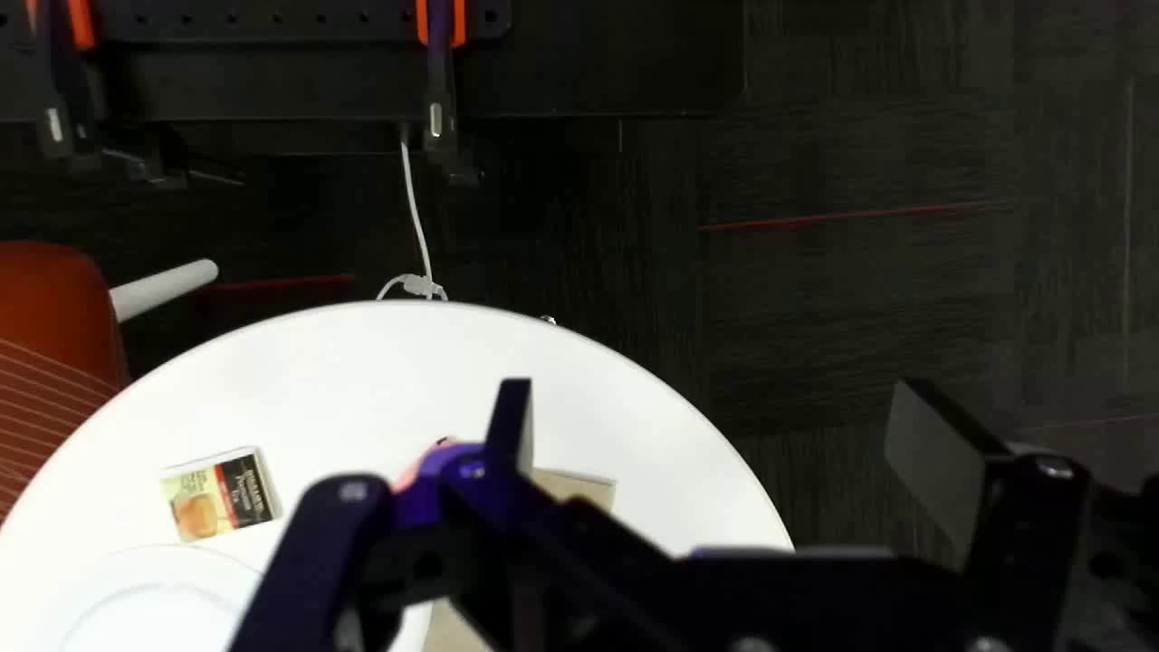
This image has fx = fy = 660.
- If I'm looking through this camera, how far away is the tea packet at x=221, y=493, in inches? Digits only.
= 17.2
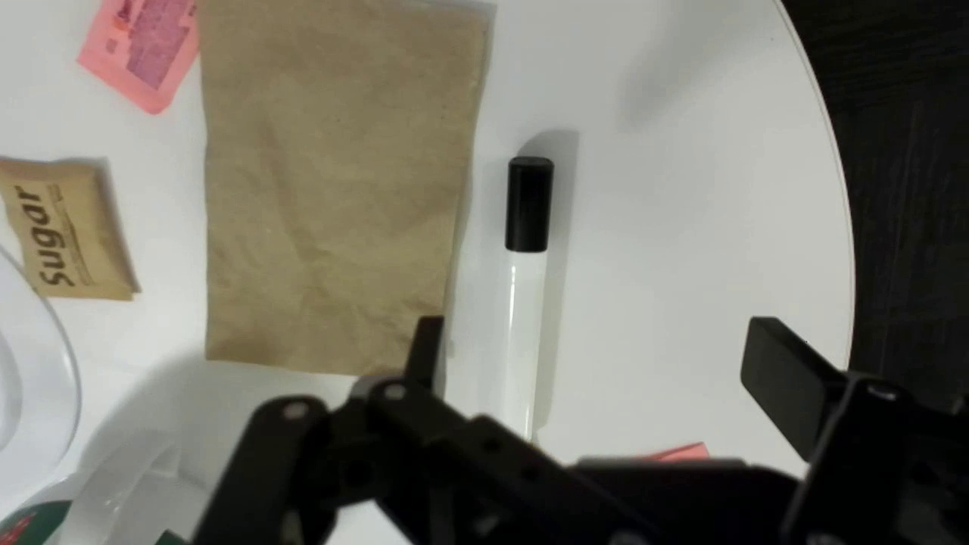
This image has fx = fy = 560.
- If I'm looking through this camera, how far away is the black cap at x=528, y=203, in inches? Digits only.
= 8.4
